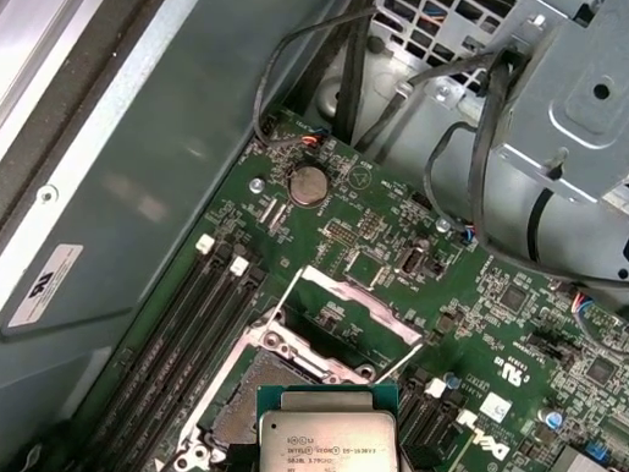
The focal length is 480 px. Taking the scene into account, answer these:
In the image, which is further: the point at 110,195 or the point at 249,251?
the point at 249,251

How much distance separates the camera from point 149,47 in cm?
11.2

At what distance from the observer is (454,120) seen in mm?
278

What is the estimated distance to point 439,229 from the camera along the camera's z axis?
0.850ft

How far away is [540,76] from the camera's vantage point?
0.181m

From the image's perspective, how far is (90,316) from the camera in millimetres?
198

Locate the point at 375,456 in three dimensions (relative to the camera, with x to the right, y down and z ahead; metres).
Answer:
(0.018, 0.064, 0.138)

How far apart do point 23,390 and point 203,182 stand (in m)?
0.121

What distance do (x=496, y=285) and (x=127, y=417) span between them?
0.209 meters

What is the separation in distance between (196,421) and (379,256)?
0.131 m

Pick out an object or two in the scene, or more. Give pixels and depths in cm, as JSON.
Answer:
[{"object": "cover", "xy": [353, 309], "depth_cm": 25.6}]

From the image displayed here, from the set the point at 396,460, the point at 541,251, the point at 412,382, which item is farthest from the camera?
the point at 541,251

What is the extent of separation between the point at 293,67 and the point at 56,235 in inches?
6.59

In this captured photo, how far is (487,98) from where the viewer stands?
0.624 ft

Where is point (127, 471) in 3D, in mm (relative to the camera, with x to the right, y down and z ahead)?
(-101, 127, 249)

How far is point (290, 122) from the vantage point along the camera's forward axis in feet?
0.861

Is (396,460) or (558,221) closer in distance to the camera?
(396,460)

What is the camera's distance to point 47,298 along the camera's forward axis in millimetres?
153
